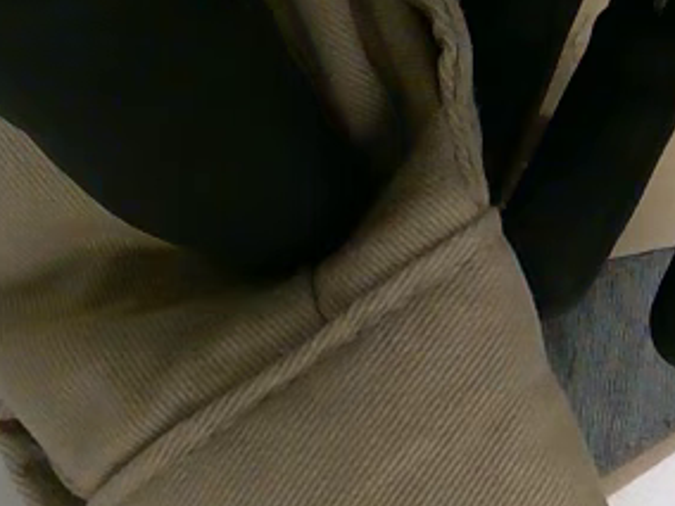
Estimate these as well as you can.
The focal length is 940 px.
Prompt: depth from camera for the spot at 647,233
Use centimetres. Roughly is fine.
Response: 18 cm

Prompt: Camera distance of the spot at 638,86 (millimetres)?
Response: 131 mm

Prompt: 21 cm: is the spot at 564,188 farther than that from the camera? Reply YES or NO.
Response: NO

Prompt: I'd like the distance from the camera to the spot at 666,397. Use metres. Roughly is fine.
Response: 0.17 m

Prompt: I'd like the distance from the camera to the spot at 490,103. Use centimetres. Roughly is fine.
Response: 14 cm

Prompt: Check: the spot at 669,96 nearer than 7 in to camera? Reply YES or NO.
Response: YES

